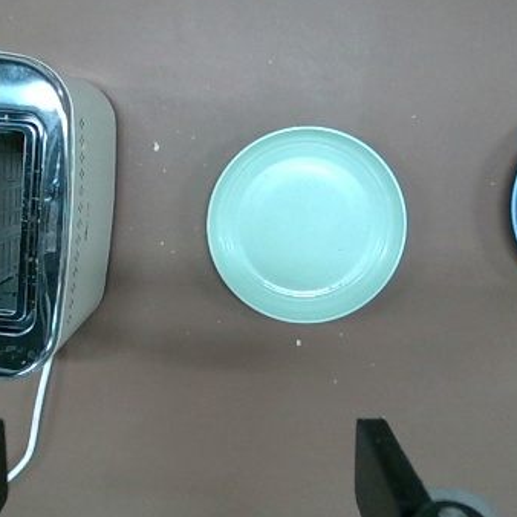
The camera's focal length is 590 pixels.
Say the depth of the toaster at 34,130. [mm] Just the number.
429
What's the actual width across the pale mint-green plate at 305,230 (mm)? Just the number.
199
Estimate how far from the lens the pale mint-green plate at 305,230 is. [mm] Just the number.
609
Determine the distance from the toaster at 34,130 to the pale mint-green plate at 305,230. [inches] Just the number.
11.6
